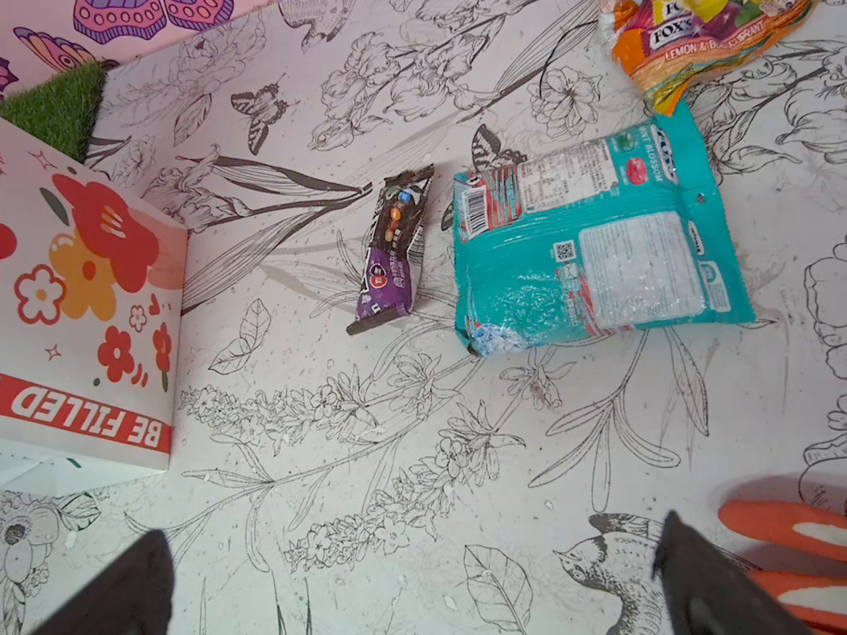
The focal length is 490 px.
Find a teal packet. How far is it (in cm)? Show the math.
Pixel: (594, 243)
Opposite edges: (457, 286), (723, 211)
Apparent span = √((723 - 457)² + (286 - 211)²) = 276 px
True span ≈ 16.7 cm
Distance = focal length · true span / apparent span = 490 · 16.7 / 276 = 29.6 cm
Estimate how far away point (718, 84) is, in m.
0.345
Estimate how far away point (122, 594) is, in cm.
8.0
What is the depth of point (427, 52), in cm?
45.5
